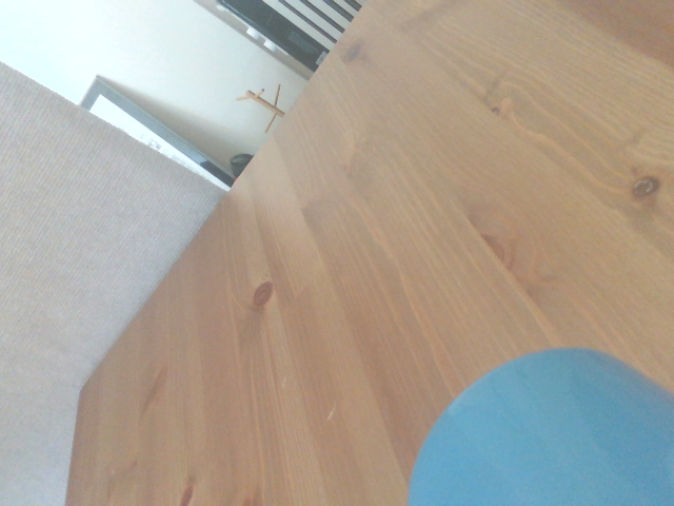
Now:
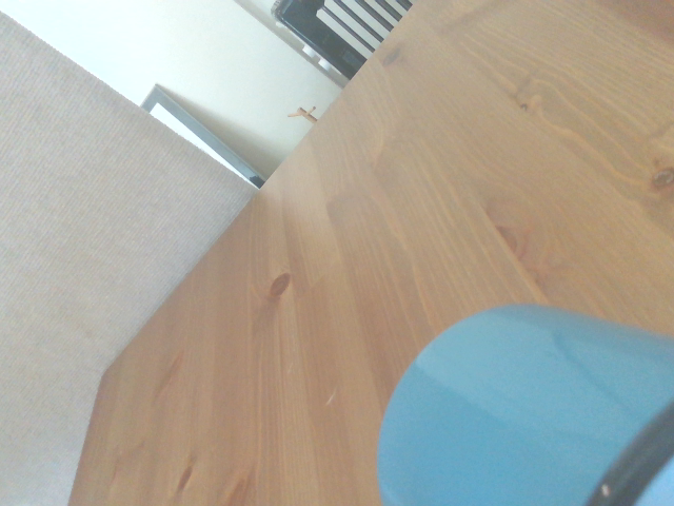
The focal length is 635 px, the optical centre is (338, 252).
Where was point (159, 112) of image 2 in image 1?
[102, 104]
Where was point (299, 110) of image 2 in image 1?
[248, 92]
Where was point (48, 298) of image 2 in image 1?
[18, 318]
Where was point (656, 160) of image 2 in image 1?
[634, 168]
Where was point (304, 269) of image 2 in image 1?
[287, 277]
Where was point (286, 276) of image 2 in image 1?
[269, 285]
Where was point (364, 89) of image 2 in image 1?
[328, 87]
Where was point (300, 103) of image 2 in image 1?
[248, 86]
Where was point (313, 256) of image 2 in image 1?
[294, 264]
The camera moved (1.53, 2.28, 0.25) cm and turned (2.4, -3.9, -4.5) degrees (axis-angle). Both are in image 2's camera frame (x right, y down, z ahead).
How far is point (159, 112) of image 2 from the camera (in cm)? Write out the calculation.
Match in image 1: (102, 104)
Lens distortion: small
Without the rotation = (102, 104) rotated by (-2.4, 3.9, 4.5) degrees = (163, 119)
Shift in y = 119 − 112 = 7 px, too small to triangulate
Estimated depth ≈ 200.4 cm
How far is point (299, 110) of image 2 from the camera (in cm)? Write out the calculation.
Match in image 1: (248, 92)
Lens distortion: small
Without the rotation = (248, 92) rotated by (-2.4, 3.9, 4.5) degrees = (304, 116)
Shift in y = 116 − 110 = 6 px, too small to triangulate
Estimated depth ≈ 201.0 cm
